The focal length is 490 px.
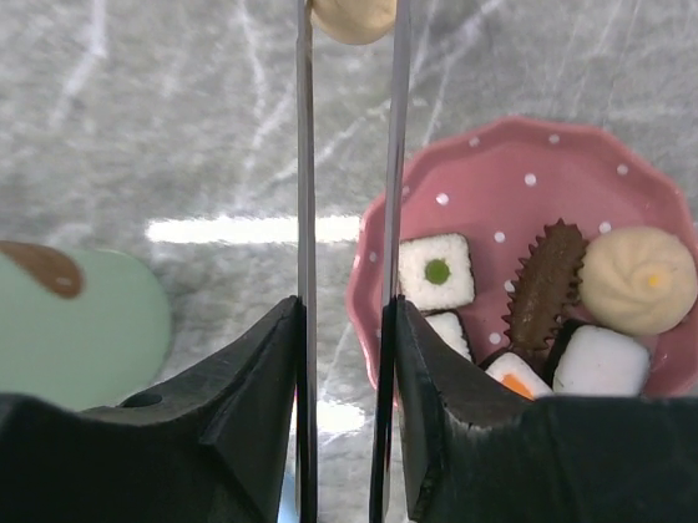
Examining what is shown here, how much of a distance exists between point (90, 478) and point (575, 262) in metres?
0.261

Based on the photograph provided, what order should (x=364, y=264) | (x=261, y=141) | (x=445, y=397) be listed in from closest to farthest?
1. (x=445, y=397)
2. (x=364, y=264)
3. (x=261, y=141)

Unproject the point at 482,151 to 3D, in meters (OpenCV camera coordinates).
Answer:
(0.079, -0.065, 0.285)

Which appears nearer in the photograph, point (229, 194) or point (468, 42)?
point (468, 42)

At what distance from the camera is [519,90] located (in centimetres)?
29.5

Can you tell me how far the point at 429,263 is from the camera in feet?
0.892

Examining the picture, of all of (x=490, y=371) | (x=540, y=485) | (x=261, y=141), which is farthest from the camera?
(x=261, y=141)

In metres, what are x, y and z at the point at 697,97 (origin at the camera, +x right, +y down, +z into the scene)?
(0.203, -0.096, 0.275)

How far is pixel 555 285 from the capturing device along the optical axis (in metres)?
0.257

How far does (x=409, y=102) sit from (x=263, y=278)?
0.484 ft

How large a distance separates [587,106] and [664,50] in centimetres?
5.4

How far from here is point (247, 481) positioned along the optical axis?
71 mm

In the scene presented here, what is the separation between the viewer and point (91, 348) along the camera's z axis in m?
0.265

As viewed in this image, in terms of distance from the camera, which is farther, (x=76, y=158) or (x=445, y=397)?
(x=76, y=158)

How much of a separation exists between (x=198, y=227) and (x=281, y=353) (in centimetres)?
25.4

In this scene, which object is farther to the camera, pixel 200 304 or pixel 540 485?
pixel 200 304

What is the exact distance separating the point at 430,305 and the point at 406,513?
0.209m

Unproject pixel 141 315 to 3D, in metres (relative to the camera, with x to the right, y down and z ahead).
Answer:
(-0.128, 0.033, 0.307)

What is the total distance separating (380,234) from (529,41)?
151 mm

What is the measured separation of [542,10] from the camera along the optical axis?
29.4 cm

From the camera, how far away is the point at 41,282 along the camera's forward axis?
24.2 cm

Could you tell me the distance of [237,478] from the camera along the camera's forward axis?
66 millimetres

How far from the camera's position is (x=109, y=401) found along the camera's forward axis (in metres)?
0.302
